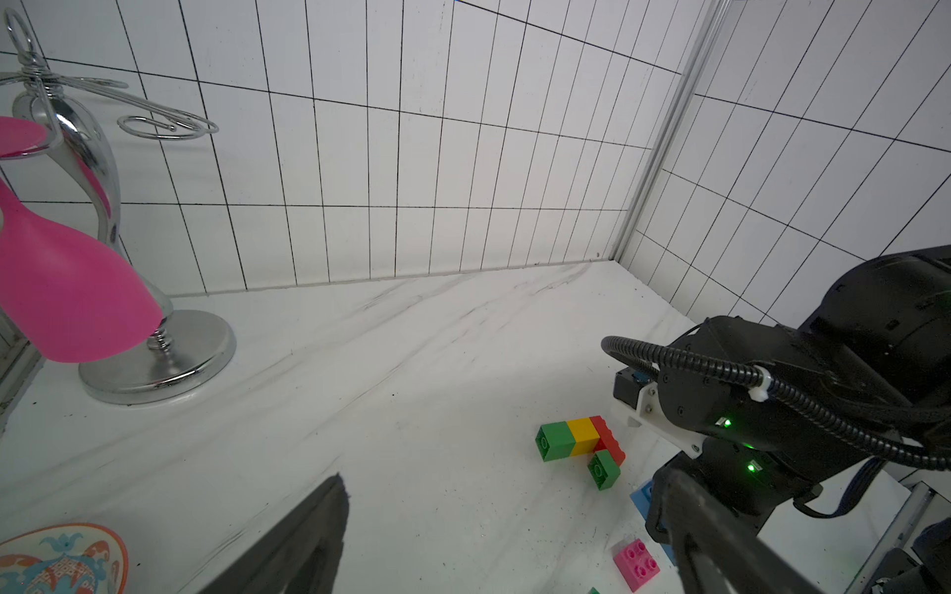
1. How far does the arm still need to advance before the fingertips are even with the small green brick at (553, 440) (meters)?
0.241 m from the fingertips.
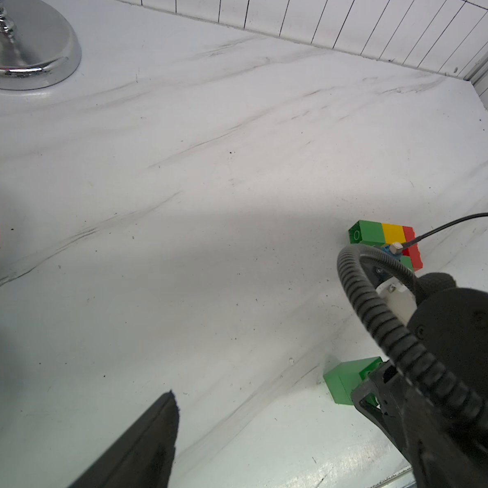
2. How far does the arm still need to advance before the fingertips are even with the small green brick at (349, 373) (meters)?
0.134 m from the fingertips.
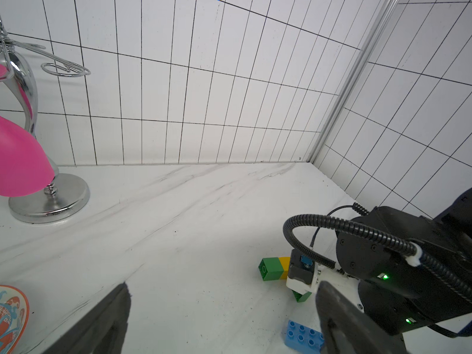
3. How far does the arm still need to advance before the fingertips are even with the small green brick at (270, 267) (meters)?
0.228 m from the fingertips.
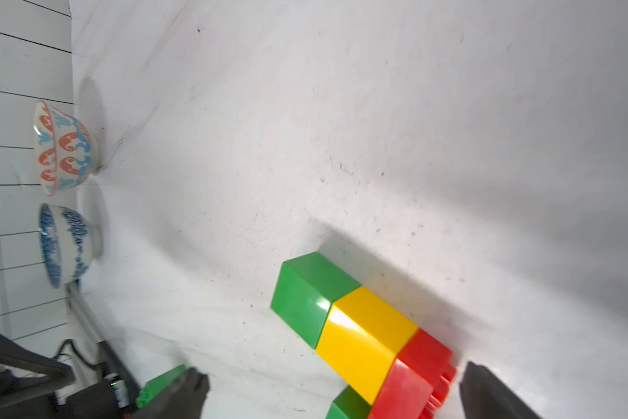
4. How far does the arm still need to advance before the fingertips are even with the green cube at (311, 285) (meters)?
0.060 m from the fingertips.
